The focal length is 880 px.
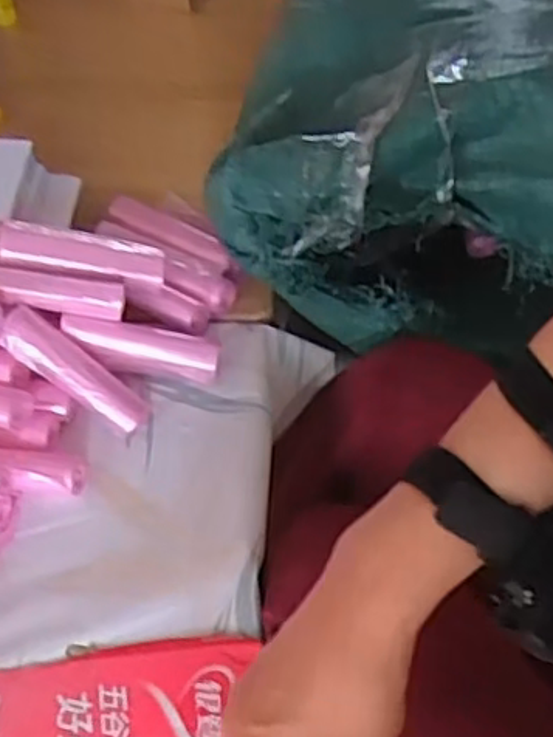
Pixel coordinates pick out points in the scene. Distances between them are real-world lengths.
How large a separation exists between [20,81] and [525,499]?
2.404ft

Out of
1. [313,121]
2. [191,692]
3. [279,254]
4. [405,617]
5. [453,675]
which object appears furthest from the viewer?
[313,121]

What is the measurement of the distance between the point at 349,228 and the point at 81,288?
7.81 inches

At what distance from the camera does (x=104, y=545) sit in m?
0.597

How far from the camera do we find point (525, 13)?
72.1cm

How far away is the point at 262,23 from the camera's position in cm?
92.5

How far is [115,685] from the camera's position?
542 mm

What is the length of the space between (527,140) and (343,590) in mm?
388

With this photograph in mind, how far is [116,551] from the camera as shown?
0.594 meters

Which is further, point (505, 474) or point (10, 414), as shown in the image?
point (10, 414)

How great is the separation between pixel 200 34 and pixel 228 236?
1.019 feet

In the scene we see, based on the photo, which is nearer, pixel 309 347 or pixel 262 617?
pixel 262 617

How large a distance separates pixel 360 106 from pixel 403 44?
0.123m

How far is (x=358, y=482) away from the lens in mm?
628

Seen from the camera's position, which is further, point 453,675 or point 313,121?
point 313,121

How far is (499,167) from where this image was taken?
62.7 centimetres

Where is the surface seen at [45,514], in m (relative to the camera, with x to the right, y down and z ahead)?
(-0.162, 0.103, 0.614)

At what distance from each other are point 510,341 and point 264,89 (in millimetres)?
331

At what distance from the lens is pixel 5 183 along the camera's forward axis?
0.717 m

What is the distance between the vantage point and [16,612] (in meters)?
0.578

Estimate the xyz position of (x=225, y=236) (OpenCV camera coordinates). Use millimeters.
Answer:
(-40, -104, 712)

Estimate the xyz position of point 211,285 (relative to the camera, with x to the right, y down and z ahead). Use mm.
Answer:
(-51, -64, 697)

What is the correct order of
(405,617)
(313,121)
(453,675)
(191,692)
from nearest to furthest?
(405,617) → (453,675) → (191,692) → (313,121)
